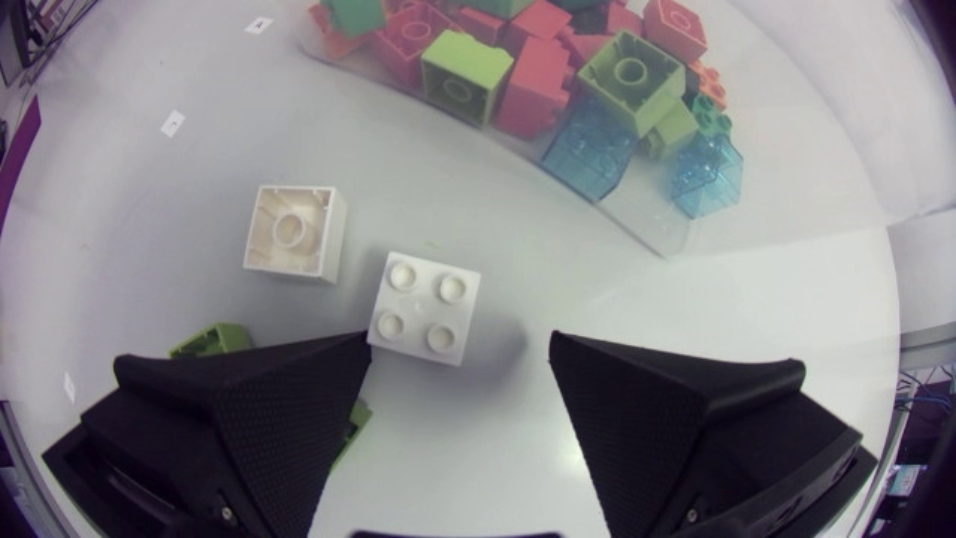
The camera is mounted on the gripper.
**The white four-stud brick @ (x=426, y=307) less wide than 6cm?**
Yep.

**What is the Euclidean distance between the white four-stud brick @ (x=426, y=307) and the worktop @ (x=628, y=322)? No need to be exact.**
9cm.

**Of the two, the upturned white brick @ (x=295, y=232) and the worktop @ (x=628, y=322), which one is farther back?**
The worktop.

